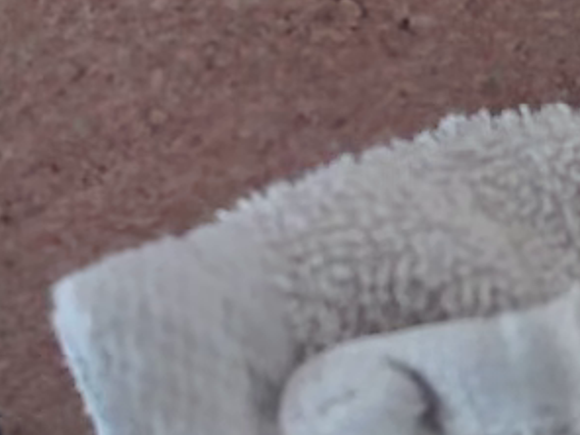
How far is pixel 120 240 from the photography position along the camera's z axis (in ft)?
0.373

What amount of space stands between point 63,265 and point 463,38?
0.162ft

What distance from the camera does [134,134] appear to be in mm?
113

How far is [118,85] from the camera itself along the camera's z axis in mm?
112

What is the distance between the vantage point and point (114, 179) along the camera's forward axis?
4.45 inches

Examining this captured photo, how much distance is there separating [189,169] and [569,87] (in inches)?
1.68

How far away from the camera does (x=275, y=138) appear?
0.114m

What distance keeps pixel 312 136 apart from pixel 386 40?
0.013 metres

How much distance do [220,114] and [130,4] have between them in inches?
0.60

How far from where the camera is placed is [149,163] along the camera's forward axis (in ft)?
0.371

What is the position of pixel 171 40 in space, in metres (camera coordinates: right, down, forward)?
(-0.013, -0.019, 0.112)

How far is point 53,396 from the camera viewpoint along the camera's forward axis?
11.4cm

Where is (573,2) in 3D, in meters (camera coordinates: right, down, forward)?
(0.031, -0.024, 0.116)

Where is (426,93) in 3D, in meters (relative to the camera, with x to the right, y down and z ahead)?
(0.015, -0.013, 0.115)

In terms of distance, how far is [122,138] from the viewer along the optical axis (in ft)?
0.370

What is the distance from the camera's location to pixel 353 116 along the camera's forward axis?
0.115 m
